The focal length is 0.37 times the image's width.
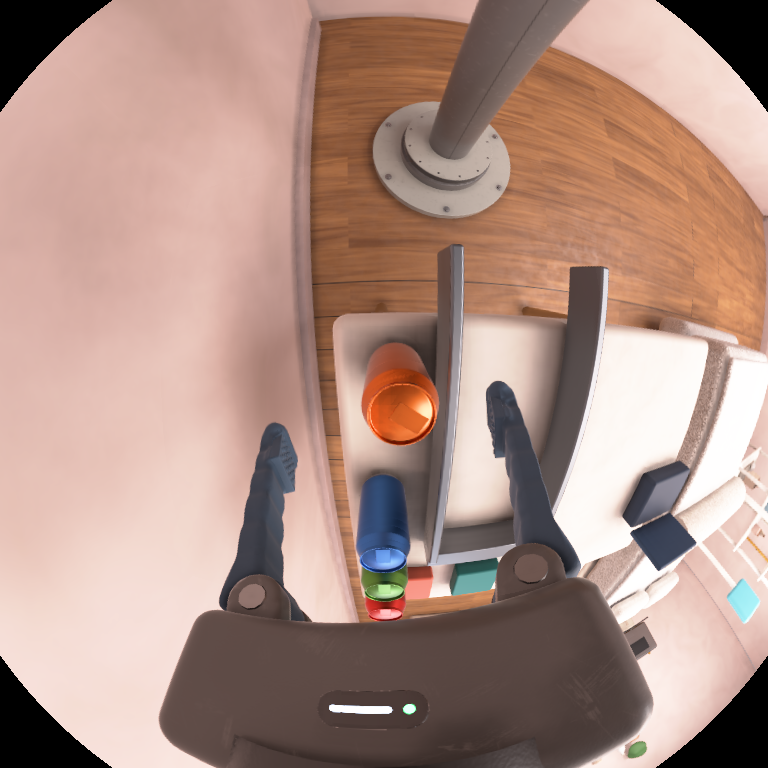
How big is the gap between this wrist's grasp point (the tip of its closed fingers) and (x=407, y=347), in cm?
11.2

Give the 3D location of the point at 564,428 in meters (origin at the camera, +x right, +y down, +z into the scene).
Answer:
(0.217, 0.053, 0.290)

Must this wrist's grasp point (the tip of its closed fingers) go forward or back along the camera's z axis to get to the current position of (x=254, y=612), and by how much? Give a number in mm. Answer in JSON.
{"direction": "back", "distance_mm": 121}

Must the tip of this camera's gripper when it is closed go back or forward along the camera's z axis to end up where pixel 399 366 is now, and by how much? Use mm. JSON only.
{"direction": "forward", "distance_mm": 22}

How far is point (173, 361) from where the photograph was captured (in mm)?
332

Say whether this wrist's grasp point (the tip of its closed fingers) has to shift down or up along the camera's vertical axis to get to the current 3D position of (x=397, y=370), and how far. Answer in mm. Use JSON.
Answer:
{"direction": "up", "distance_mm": 35}

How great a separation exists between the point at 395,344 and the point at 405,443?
109mm

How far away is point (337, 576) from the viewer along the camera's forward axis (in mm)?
1408

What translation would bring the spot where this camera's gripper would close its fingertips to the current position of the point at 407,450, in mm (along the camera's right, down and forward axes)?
(26, 54, 159)

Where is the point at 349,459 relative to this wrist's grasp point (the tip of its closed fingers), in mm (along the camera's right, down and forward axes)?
(-44, 67, 164)

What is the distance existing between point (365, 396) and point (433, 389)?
0.154 ft

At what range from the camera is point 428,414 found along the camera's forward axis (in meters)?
0.189

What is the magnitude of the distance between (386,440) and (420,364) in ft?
0.226

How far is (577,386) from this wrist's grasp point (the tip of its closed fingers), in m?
0.233

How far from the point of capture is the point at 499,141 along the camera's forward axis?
2.518 ft

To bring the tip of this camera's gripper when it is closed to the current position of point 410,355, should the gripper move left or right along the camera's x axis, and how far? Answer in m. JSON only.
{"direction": "right", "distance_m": 0.020}

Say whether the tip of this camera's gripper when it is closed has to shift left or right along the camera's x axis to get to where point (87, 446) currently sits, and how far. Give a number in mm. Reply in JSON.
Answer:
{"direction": "left", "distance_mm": 305}

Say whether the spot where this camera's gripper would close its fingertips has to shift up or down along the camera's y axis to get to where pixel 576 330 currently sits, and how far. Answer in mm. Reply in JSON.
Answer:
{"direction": "up", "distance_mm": 85}

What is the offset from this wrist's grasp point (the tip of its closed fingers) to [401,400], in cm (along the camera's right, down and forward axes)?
(1.0, -1.5, 1.1)

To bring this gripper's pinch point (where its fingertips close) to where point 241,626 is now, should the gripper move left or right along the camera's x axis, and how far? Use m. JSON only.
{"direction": "left", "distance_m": 0.034}
